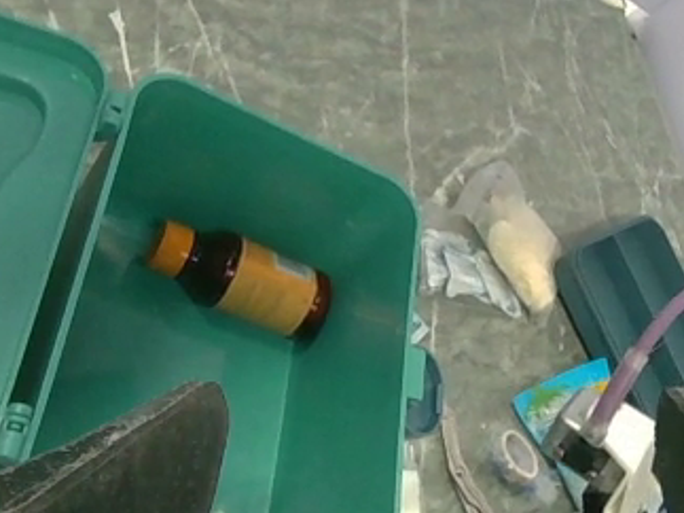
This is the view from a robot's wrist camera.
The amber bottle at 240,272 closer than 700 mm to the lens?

yes

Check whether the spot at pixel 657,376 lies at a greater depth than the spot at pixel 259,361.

yes

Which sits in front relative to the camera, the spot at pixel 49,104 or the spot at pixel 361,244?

the spot at pixel 49,104

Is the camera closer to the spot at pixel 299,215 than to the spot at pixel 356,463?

no

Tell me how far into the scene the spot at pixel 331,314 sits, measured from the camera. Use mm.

490 mm

